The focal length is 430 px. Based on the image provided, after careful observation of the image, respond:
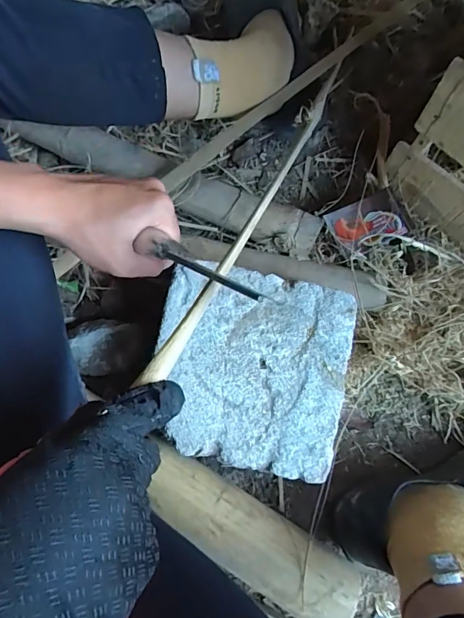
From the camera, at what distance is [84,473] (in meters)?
0.200

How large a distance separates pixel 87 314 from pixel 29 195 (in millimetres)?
254

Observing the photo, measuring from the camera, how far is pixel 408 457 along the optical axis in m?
0.496

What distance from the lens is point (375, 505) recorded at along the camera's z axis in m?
0.426

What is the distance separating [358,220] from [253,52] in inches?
9.18

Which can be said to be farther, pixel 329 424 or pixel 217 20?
pixel 217 20

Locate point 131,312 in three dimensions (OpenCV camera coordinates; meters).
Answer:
(-0.123, 0.004, 0.522)

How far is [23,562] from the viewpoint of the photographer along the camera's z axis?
17.4cm

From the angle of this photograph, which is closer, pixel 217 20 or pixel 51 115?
pixel 51 115

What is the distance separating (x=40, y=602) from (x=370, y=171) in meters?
0.536

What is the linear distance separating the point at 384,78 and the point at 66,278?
1.677ft

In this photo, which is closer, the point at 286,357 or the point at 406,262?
the point at 286,357

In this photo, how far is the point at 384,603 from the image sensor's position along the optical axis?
46.5cm

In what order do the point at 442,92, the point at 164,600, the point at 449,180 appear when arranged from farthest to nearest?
the point at 449,180 → the point at 442,92 → the point at 164,600

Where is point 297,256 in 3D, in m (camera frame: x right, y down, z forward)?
(0.079, -0.063, 0.519)

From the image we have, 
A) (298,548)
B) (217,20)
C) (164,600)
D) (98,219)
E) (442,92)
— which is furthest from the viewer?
(217,20)

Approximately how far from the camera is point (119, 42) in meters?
0.418

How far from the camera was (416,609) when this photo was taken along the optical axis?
0.323 metres

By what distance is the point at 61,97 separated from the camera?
17.01 inches

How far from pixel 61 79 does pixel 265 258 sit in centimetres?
28.0

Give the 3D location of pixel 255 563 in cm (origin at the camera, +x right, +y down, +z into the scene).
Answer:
(2.3, 24.6, 41.5)

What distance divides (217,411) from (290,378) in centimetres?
7.9

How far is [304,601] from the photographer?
1.328ft
